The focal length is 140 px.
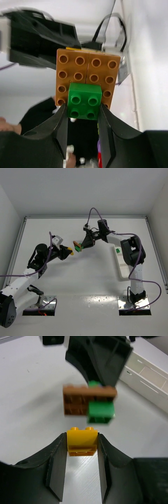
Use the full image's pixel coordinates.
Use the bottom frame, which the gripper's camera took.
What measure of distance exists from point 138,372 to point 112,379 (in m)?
0.373

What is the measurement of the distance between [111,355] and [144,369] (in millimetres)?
347

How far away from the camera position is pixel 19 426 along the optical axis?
0.337 meters

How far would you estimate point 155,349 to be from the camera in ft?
2.036

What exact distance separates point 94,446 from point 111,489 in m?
0.074

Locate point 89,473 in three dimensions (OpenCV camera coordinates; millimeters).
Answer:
(12, 121, 311)

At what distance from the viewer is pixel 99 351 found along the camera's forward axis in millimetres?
193

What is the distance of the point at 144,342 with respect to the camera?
632 mm

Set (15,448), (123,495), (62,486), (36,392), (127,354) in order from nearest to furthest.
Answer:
(123,495)
(62,486)
(127,354)
(15,448)
(36,392)

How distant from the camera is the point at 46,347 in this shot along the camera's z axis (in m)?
0.492

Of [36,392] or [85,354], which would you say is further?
[36,392]

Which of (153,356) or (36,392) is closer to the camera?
(36,392)

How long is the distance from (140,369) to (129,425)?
23.2 cm

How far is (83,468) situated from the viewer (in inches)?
12.36

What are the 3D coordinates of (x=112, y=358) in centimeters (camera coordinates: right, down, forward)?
(4.1, -8.8, 19.3)

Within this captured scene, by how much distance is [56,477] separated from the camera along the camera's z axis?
0.301ft

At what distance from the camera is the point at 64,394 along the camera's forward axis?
160mm
